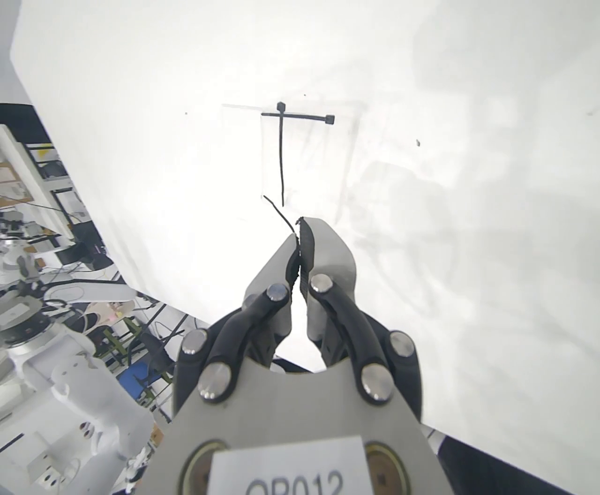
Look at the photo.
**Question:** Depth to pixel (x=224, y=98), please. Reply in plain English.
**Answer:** Measured from the camera, pixel (x=224, y=98) is 0.203 m away.

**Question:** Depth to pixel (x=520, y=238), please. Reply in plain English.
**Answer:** Measured from the camera, pixel (x=520, y=238) is 0.132 m away.

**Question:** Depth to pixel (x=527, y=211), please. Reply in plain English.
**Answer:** Measured from the camera, pixel (x=527, y=211) is 0.125 m away.

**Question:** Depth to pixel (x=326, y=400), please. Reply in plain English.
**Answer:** Measured from the camera, pixel (x=326, y=400) is 0.060 m away.

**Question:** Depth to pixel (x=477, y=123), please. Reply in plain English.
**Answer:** Measured from the camera, pixel (x=477, y=123) is 0.122 m away.

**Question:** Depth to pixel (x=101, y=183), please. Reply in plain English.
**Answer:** Measured from the camera, pixel (x=101, y=183) is 0.441 m away.

